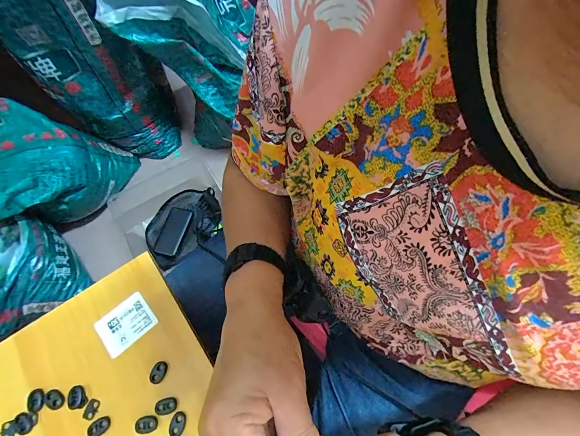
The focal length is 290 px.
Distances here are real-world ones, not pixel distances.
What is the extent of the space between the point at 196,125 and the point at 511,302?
1010mm

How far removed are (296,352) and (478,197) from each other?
0.493 feet

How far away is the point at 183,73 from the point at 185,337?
0.737 m

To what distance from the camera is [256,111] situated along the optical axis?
26.1 centimetres

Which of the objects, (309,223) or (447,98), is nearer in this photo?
(447,98)

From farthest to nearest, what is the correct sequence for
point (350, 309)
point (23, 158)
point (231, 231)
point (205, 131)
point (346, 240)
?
point (205, 131), point (23, 158), point (231, 231), point (350, 309), point (346, 240)

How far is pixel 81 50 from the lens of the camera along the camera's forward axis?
0.711 meters

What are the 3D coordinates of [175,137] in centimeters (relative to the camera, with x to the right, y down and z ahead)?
(-41.8, -29.3, 107.0)

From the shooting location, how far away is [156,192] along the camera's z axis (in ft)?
3.130

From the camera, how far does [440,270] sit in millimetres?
199

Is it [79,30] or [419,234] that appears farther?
[79,30]

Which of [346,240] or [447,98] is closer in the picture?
[447,98]

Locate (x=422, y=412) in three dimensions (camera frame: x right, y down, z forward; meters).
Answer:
(0.156, 0.229, 0.348)

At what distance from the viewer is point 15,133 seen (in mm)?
769

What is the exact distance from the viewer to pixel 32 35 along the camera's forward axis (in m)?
0.642

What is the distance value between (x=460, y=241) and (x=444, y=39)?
0.115m

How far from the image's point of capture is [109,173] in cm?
92.0

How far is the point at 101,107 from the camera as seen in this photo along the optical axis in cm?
84.1

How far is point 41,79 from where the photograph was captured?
733 mm

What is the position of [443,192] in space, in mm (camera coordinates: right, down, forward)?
(93, -15, 177)

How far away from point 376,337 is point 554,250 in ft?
0.555

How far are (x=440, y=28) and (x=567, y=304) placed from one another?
169mm

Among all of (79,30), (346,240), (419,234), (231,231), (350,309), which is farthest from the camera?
(79,30)
